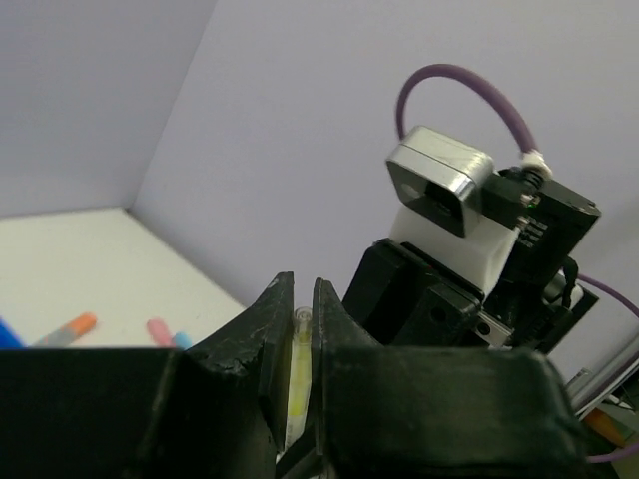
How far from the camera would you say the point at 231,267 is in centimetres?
90.2

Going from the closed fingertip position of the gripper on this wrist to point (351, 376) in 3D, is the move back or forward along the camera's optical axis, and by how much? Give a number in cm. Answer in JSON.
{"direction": "back", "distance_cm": 11.7}

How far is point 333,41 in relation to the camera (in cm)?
72.7

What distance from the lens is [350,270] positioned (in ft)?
2.619

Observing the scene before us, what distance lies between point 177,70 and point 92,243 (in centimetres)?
40.1

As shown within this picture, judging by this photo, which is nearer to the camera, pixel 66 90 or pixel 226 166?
pixel 66 90

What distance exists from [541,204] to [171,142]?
0.862 metres

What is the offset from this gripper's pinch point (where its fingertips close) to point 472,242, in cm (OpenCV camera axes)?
(7.7, -1.7, 3.2)

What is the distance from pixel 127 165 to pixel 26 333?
48.0 cm

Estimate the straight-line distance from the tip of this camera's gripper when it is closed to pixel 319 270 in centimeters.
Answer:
67.5

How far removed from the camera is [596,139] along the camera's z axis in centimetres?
60.6

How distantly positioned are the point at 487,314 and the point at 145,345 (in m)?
0.538

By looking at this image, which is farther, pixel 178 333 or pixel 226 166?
pixel 226 166

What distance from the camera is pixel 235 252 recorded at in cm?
89.1

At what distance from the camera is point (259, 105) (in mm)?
805

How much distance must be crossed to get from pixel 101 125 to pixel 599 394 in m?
1.025

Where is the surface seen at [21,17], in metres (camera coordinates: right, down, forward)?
(-0.414, -0.314, 0.540)

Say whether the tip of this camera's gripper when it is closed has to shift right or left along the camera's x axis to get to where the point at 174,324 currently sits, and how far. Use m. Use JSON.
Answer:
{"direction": "left", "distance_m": 0.238}

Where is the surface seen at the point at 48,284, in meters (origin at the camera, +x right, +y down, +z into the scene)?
(-0.411, 0.063, 0.589)

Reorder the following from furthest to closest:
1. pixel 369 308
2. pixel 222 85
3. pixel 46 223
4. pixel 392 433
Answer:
1. pixel 222 85
2. pixel 46 223
3. pixel 369 308
4. pixel 392 433

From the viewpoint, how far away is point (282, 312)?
104 mm

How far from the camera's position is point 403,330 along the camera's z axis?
18.3 centimetres

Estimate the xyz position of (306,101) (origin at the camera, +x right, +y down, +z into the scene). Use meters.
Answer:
(-0.026, -0.278, 0.767)

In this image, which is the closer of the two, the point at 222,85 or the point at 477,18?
the point at 477,18

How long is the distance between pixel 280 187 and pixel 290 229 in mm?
90

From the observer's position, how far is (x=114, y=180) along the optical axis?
0.874 metres

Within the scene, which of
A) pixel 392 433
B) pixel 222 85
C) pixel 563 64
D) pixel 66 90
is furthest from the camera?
pixel 222 85
